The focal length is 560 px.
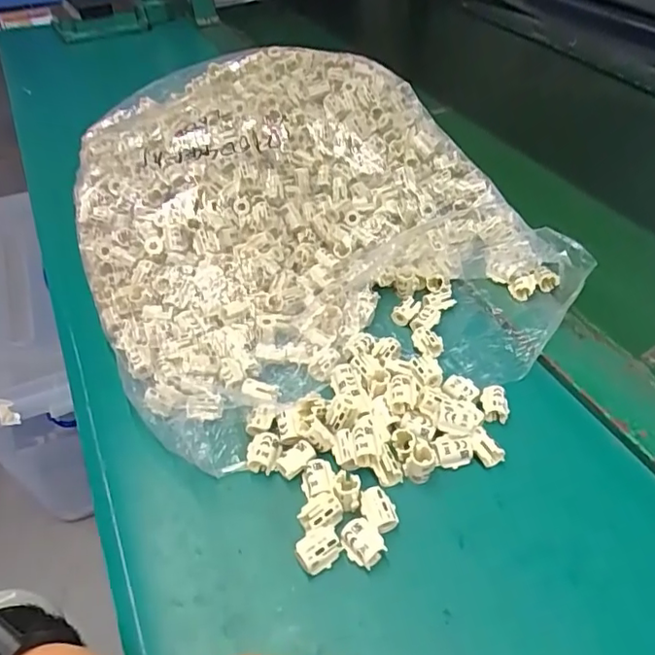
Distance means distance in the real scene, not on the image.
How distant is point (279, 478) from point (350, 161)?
28.9cm

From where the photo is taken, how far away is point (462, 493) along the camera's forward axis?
32.6 cm

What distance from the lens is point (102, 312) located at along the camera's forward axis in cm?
41.3

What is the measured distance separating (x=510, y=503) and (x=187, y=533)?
18.4 centimetres

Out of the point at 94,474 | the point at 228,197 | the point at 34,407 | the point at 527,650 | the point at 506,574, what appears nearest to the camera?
the point at 527,650

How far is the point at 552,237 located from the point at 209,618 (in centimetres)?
32.7

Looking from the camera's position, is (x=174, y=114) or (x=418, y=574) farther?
(x=174, y=114)

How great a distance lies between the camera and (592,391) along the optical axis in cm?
36.8

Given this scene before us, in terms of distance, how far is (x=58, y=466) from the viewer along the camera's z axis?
1049 millimetres

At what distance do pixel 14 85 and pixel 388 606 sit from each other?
84.4cm

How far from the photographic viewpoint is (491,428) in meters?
0.356

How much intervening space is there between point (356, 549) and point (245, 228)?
10.48 inches

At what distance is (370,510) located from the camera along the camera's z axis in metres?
0.303

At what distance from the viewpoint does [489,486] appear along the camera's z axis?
0.330 meters

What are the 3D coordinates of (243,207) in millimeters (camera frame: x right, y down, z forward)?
(-70, -99, 459)

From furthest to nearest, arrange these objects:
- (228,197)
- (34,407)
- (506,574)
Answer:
(34,407) > (228,197) > (506,574)

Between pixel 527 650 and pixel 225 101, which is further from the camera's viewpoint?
pixel 225 101

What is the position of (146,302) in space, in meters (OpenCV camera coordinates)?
(-0.129, -0.018, 0.395)

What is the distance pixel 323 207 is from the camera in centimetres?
47.6

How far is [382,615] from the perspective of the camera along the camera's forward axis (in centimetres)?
27.6

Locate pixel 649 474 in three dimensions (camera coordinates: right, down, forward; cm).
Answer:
(18.9, 8.6, 32.6)

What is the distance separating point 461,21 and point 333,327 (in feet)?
2.884

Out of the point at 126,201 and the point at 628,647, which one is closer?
the point at 628,647
